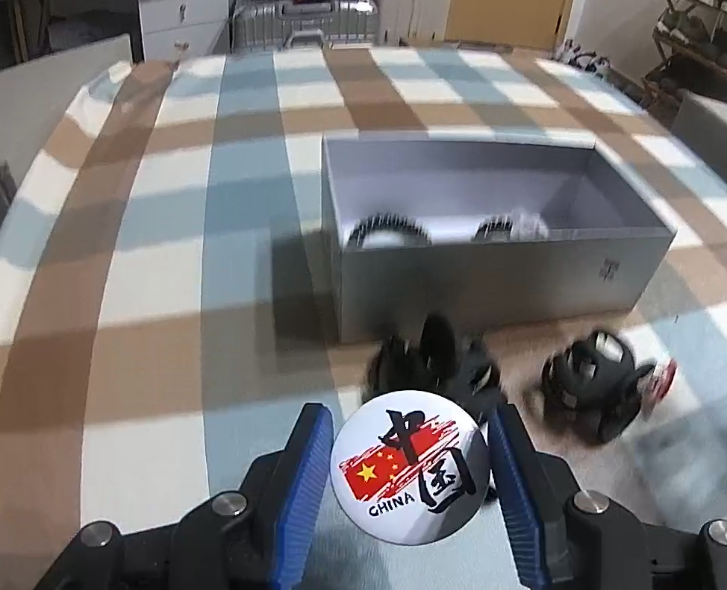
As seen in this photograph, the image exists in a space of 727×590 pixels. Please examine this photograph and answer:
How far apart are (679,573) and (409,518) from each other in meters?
0.07

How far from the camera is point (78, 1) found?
4.584 feet

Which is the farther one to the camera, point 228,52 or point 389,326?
point 228,52

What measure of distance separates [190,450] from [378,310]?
10.6 centimetres

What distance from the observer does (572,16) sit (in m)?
2.01

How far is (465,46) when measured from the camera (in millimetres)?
2113

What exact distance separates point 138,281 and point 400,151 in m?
0.17

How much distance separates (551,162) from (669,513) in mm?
223

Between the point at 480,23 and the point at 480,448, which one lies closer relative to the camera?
the point at 480,448

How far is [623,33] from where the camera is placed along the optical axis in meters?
1.75

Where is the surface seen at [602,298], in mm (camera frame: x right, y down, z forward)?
(134, 2, 234)

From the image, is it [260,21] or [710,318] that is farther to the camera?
[260,21]

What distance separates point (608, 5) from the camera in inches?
70.33

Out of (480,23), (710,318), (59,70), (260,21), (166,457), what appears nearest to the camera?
(166,457)

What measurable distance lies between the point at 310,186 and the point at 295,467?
0.26 m

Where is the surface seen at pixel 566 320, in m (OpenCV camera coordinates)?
(0.115, 0.014, 0.243)

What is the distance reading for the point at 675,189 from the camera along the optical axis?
367 mm

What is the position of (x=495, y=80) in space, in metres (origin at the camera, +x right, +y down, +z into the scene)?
(0.159, -0.270, 0.513)

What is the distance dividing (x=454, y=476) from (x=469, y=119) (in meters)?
0.39

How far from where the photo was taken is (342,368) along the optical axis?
0.714 ft

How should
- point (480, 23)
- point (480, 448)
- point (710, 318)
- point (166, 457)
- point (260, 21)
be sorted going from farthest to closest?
point (480, 23) → point (260, 21) → point (710, 318) → point (166, 457) → point (480, 448)

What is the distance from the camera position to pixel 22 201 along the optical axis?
0.28 meters

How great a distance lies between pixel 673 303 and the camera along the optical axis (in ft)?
0.84
